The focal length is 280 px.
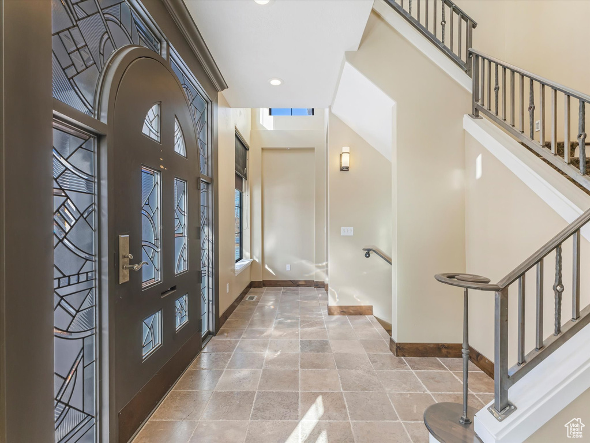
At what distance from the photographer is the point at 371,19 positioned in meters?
2.55

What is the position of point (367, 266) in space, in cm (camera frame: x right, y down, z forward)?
(97, 60, 375)

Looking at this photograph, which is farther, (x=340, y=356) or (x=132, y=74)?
(x=340, y=356)

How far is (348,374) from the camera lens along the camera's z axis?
2246 millimetres

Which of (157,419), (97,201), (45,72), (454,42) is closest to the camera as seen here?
(45,72)

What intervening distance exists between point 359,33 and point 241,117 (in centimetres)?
273

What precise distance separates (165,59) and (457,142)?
248cm

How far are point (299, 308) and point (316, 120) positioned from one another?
3.60 meters

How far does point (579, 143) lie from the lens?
5.19 feet

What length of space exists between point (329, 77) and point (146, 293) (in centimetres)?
268

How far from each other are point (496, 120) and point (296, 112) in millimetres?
3931

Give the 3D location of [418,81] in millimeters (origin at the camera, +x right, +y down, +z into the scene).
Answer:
(1119, -1268, 2535)

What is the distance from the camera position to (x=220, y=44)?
2432 millimetres

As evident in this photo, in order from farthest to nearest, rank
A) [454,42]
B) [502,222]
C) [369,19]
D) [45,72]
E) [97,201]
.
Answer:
[454,42] > [369,19] > [502,222] > [97,201] > [45,72]

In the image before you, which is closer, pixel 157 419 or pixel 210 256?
pixel 157 419

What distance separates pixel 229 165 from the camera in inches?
145

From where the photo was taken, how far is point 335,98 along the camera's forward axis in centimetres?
332

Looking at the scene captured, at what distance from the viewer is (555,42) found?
2.88 meters

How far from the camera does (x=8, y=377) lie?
86 centimetres

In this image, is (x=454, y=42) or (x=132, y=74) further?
(x=454, y=42)

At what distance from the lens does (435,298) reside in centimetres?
251

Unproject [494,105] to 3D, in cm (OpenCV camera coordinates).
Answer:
(203, -118, 284)

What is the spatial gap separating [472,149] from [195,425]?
289cm
